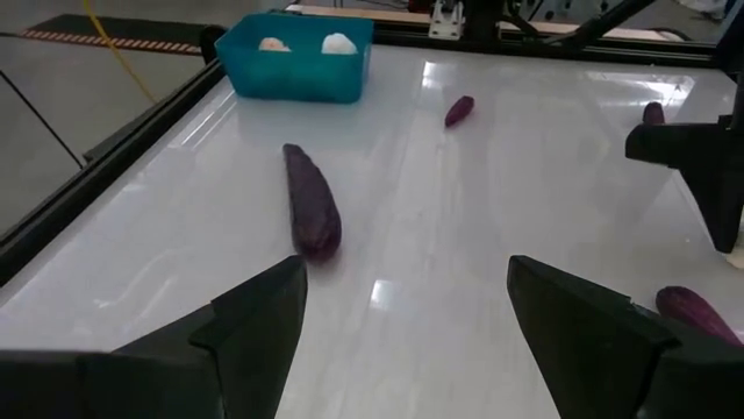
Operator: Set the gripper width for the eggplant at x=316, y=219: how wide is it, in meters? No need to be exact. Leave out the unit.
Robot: 0.04
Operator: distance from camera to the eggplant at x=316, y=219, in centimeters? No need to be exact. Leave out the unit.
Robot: 30
